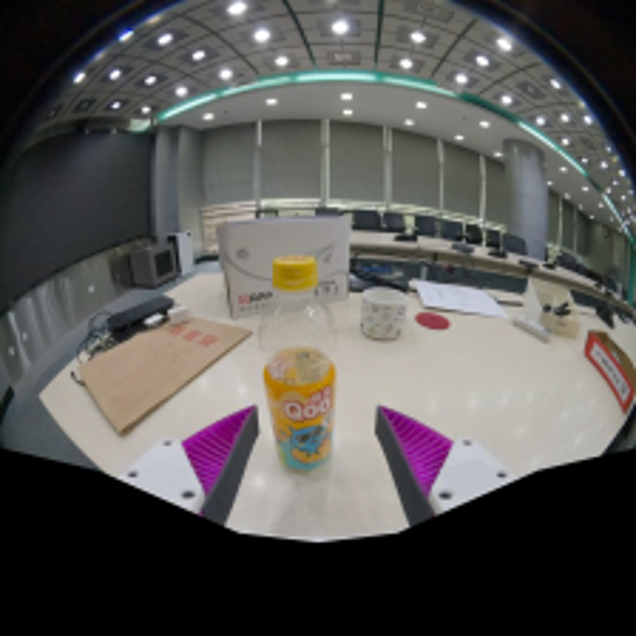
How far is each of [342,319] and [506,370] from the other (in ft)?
1.255

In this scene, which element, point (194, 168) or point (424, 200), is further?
point (424, 200)

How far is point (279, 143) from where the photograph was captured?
416.2 cm

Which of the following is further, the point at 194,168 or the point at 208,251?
the point at 208,251

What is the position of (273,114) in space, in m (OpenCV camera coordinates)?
(-0.869, -3.952, 3.557)

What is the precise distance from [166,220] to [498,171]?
7950mm

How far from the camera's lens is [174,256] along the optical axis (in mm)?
3461

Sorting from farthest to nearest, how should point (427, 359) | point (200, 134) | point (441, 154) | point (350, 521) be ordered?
1. point (441, 154)
2. point (200, 134)
3. point (427, 359)
4. point (350, 521)

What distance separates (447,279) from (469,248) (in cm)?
35.4

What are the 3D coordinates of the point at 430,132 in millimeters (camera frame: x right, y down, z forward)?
(2454, -4066, 3840)

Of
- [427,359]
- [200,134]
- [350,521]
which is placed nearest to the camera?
[350,521]

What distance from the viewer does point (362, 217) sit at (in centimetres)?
451.8

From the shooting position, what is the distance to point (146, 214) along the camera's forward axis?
319.6 centimetres

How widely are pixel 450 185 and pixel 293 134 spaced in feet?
12.271

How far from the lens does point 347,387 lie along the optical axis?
359 millimetres

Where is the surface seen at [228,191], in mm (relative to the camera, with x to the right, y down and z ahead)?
(-1894, -2646, 4512)

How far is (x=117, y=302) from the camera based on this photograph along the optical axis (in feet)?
8.898

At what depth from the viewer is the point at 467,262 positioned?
5.597 ft

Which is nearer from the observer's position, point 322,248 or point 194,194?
point 322,248

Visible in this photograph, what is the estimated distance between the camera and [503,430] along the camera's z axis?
0.797 ft

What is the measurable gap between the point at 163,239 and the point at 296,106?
3.401m

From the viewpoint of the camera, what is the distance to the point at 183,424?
0.898 ft

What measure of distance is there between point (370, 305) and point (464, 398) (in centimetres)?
24.2
